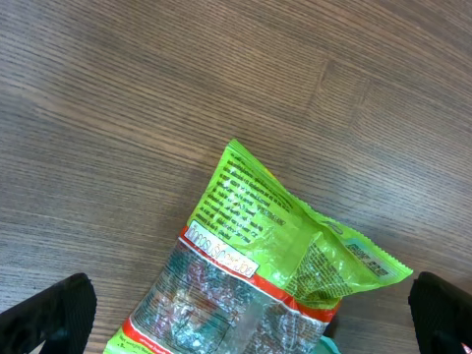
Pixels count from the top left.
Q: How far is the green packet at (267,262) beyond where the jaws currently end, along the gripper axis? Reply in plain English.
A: Along the gripper's pointing direction, the green packet at (267,262) lies ahead of the fingertips by 3.1 inches.
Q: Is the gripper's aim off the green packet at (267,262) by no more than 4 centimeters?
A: No.
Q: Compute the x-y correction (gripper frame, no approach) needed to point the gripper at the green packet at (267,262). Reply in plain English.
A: The sideways and vertical offset from the gripper's axis to the green packet at (267,262) is 0.3 inches to the right and 2.2 inches down.
